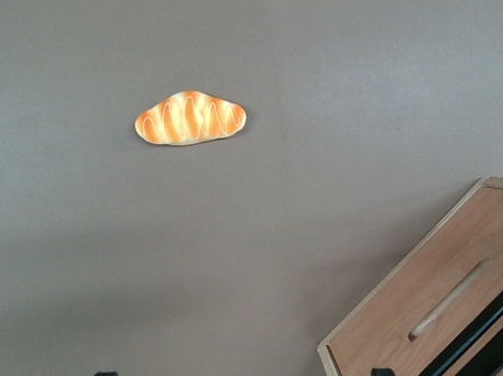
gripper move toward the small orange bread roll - Left by 8.5cm; up by 11.5cm; forward by 37.1cm.
